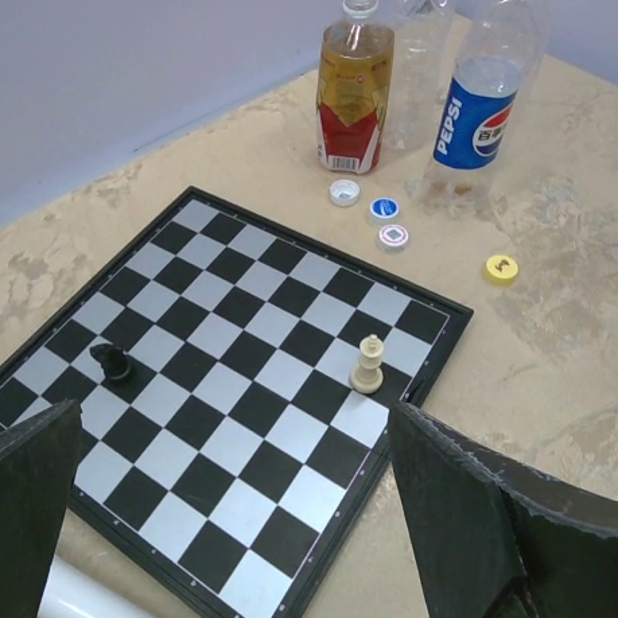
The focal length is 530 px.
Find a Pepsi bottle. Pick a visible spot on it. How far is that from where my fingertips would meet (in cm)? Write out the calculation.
Where the fingertips would meet: pixel (232, 414), depth ≈ 14.8 cm
Pepsi bottle: pixel (502, 50), depth ≈ 40.7 cm
Ahead = object depth - fingertip depth = 40.7 - 14.8 = 25.9 cm
Right of the fingertips ≈ 19.7 cm
Down from the fingertips ≈ -24.2 cm
Total distance = √(ahead² + right² + down²) = √(25.9² + 19.7² + (-24.2)²) = 40.6 cm
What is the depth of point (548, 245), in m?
0.510
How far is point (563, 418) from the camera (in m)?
0.412
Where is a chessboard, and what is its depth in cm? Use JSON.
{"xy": [233, 463], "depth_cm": 38.9}
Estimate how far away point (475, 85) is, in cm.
42.5
